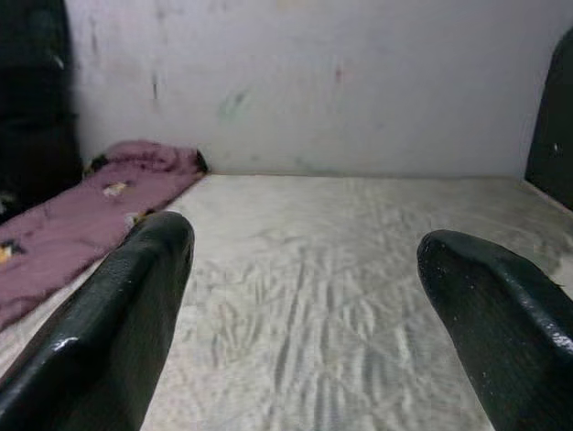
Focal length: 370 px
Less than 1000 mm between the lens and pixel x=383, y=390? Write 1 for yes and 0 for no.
1
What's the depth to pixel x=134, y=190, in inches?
Roughly 52.6 in.
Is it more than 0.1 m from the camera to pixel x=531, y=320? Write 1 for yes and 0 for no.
0
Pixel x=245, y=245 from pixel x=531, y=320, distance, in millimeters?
Roughly 944 mm.
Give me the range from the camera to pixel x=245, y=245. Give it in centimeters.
Roughly 99.1 cm.
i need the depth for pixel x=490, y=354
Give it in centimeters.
Roughly 7.2 cm.
